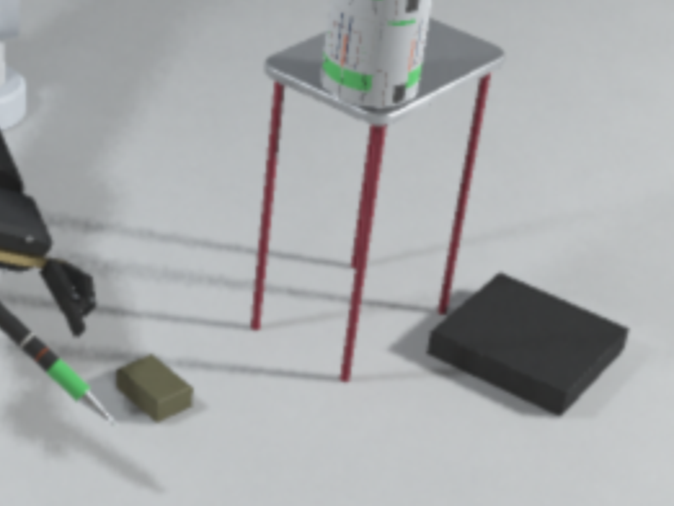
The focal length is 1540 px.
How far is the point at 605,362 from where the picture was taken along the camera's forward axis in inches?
47.18

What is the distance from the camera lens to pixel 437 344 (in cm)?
118.8

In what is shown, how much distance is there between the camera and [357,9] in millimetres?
992

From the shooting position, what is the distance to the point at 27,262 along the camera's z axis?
1.068 metres

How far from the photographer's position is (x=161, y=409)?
108.7 cm

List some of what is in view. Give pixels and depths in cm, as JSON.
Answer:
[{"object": "can", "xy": [380, 3], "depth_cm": 98.6}, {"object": "block", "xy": [153, 388], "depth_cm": 109.3}, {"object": "box", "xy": [528, 342], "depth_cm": 118.8}]

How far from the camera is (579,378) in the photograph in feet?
3.794

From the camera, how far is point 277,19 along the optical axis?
1689 mm
